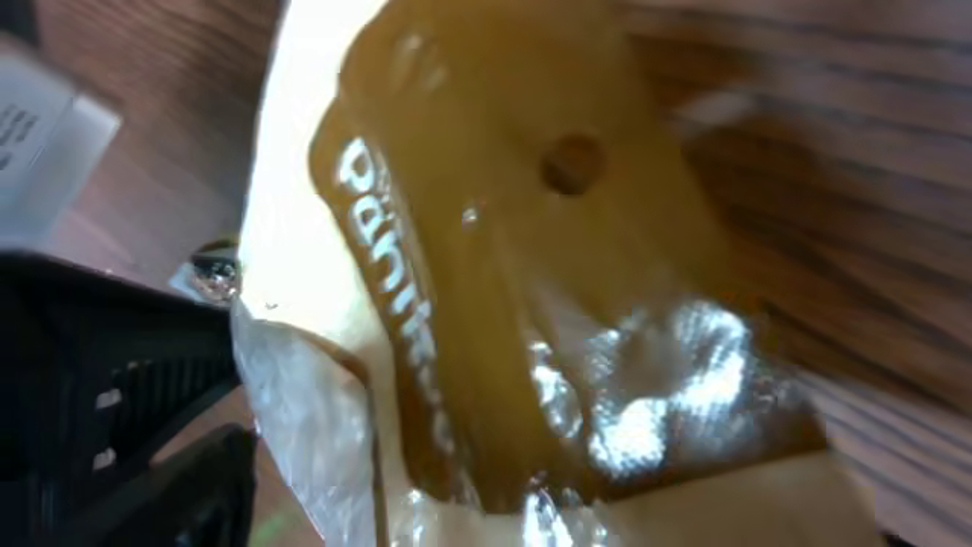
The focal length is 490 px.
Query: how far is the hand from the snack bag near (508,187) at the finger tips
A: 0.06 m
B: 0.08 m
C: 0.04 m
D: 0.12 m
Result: A
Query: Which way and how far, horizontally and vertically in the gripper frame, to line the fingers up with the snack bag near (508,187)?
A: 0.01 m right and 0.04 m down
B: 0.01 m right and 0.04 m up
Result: B
